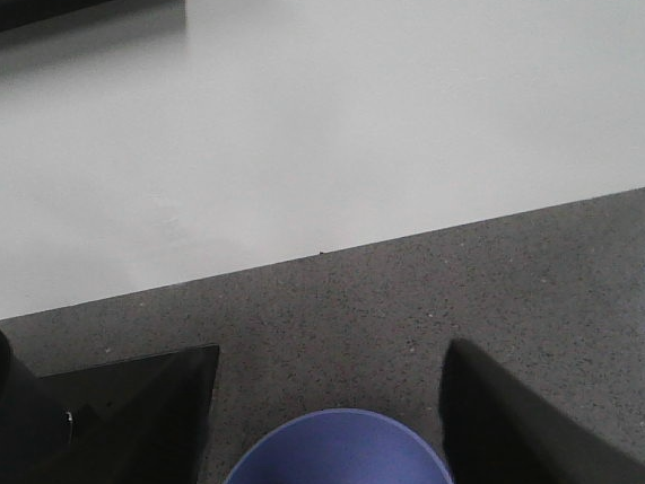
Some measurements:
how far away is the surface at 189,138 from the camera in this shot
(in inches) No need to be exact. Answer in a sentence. In this image, the depth of the surface at 189,138 is roughly 20 in.
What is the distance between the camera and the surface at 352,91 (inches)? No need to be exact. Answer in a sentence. The surface at 352,91 sits 19 in from the camera.
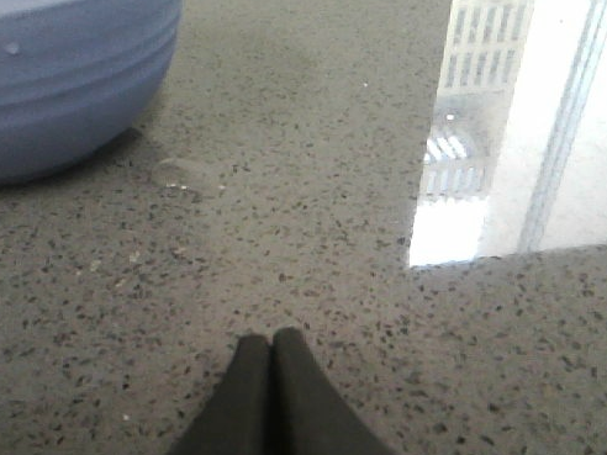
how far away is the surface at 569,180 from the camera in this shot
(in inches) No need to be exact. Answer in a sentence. In this image, the depth of the surface at 569,180 is roughly 9 in.
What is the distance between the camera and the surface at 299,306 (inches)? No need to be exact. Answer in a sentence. The surface at 299,306 sits 7 in from the camera.
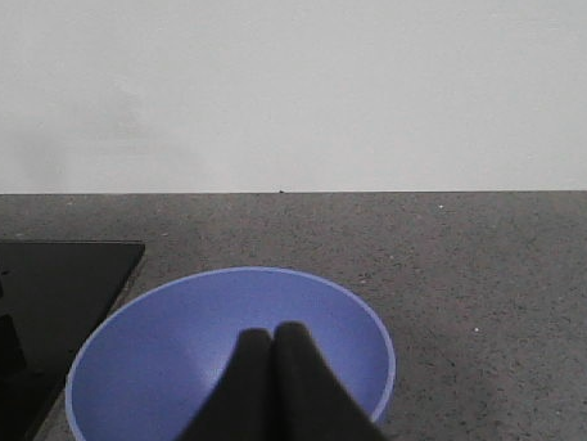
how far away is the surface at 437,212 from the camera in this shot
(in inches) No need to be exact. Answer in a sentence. In this image, the depth of the surface at 437,212 is roughly 22 in.
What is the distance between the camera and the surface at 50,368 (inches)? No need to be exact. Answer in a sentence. The surface at 50,368 sits 16 in from the camera.
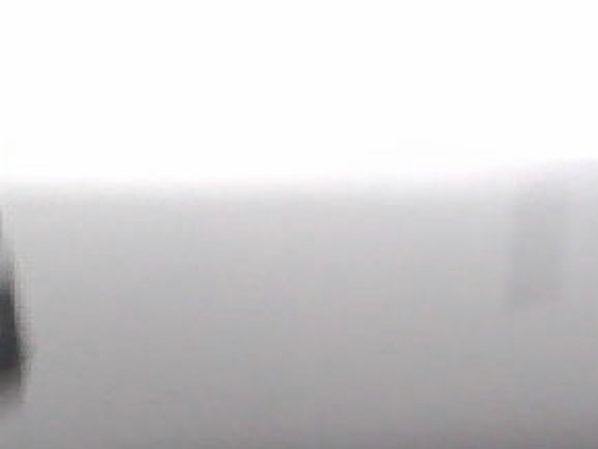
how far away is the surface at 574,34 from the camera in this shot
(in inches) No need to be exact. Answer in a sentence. In this image, the depth of the surface at 574,34 is roughly 22 in.
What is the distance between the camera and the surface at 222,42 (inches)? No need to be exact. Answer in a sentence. The surface at 222,42 sits 22 in from the camera.
